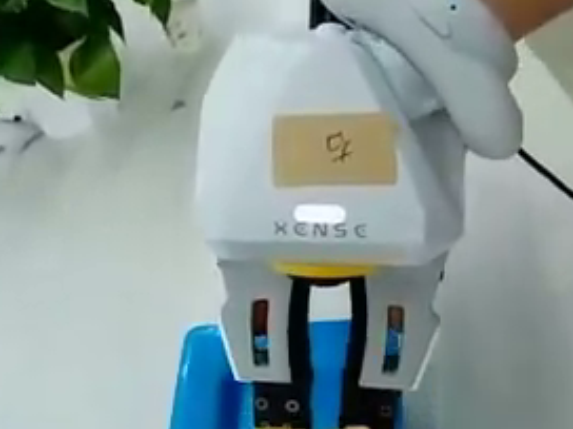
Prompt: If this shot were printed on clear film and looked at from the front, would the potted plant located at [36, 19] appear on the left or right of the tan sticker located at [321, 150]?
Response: left

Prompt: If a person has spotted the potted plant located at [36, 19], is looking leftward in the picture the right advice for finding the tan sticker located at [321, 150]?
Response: no

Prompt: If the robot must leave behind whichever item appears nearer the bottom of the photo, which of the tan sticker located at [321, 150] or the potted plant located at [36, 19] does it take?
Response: the potted plant

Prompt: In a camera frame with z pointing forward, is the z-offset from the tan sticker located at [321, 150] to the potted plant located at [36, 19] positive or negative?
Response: positive

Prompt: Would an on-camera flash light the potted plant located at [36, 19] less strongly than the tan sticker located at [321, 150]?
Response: yes

